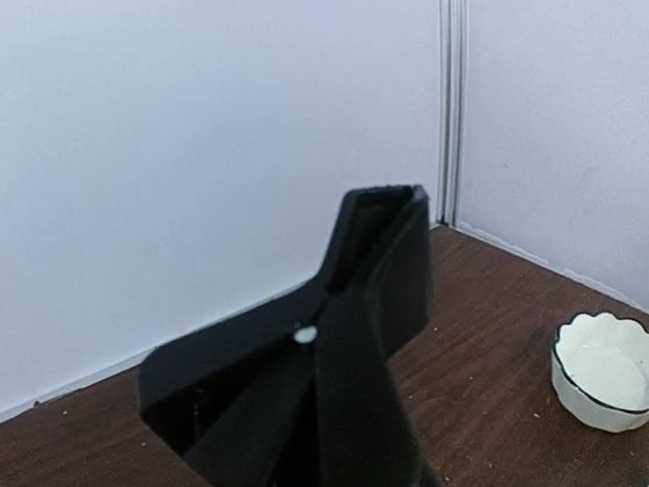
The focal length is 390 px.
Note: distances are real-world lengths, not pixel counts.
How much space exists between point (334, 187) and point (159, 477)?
0.405 m

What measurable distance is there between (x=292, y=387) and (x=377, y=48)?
0.527 metres

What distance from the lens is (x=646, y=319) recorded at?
0.370 meters

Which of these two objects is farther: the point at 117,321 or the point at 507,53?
the point at 507,53

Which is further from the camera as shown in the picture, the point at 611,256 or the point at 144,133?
the point at 611,256

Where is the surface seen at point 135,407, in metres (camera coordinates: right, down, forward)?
(-0.189, 0.162, 0.334)

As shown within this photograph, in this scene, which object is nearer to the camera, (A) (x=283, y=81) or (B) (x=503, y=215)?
(A) (x=283, y=81)

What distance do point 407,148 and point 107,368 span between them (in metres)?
0.521

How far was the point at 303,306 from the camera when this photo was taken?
0.073m

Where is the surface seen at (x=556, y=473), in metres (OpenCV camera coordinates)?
(0.185, 0.184, 0.237)

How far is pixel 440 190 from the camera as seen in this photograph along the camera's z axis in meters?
0.668

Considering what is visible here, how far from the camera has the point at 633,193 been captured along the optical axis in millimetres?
412

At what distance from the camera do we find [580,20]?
1.275 ft

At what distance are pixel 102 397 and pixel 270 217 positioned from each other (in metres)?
0.290

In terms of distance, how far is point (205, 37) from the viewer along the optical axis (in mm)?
359

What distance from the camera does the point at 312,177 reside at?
49.9cm

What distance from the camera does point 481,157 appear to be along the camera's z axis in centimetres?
60.8

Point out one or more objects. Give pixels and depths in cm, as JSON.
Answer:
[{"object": "white scalloped bowl", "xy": [612, 369], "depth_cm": 30.9}, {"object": "clip", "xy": [381, 254], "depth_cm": 8.4}]
